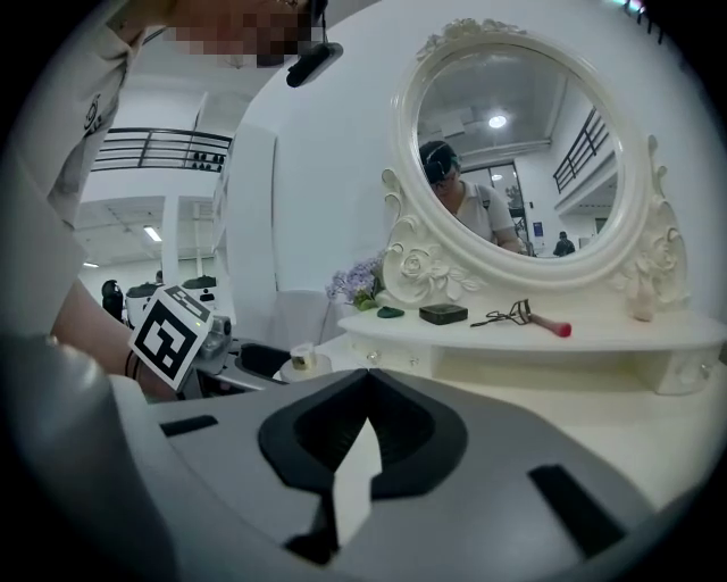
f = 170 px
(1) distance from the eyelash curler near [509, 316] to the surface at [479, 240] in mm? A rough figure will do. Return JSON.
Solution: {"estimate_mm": 135}
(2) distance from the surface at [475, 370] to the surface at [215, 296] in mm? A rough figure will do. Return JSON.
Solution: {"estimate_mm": 2304}
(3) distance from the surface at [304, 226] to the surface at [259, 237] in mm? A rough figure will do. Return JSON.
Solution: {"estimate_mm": 345}
